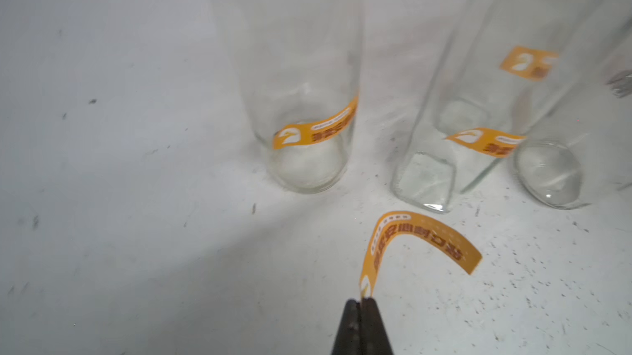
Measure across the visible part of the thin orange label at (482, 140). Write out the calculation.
Real size: about 3.2 cm
Edge pixels: (454, 134), (515, 147)
Size in pixels = sqrt((515 - 454)^2 + (147 - 134)^2) = 62 px
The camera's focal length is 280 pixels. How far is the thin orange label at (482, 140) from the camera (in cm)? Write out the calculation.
Depth = focal length * real size / size in pixels = 280 * 3.2 / 62 = 14.5 cm
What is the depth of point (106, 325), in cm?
18.2
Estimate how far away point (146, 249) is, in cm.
20.6
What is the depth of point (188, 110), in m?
0.269
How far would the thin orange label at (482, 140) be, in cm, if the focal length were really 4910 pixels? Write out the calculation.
Depth = focal length * real size / size in pixels = 4910 * 3.2 / 62 = 253.4 cm
